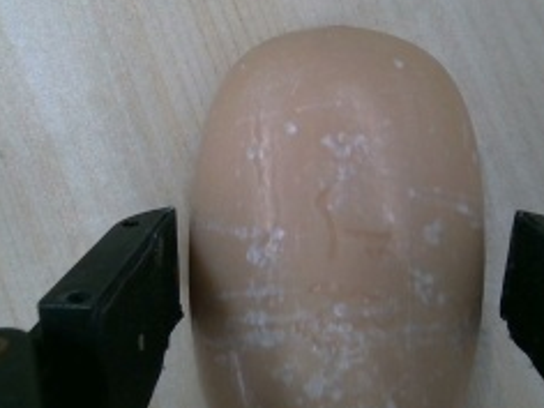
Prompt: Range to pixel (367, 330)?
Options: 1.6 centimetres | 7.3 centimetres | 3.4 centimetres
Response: 7.3 centimetres

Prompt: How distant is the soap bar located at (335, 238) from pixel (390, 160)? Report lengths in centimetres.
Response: 1.4 centimetres

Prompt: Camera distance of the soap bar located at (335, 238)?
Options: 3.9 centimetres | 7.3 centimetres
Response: 7.3 centimetres

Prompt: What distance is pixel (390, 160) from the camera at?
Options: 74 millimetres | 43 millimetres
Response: 74 millimetres

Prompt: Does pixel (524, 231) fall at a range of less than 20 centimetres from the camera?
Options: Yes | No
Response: Yes

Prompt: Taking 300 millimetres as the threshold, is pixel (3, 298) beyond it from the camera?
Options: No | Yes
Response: No

